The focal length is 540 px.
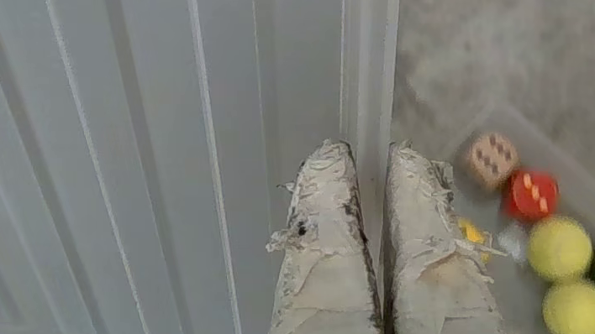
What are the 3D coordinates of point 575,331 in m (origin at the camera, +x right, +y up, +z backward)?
(0.277, -0.165, -0.518)

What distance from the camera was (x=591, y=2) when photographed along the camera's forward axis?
65.1 cm

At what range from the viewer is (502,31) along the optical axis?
65.6 cm

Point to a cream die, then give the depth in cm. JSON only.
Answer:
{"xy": [492, 160], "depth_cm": 56.8}

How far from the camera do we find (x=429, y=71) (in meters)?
0.656

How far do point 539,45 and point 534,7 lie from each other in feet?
0.164

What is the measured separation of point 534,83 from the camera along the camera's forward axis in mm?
635

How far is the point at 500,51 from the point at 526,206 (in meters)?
0.204

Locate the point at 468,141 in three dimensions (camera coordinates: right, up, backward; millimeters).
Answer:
(198, 30, -622)

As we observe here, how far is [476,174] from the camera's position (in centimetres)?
58.2

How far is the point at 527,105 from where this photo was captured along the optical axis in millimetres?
630

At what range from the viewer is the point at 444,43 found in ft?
2.171

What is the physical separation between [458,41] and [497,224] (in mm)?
229

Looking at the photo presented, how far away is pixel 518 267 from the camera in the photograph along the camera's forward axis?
578 millimetres
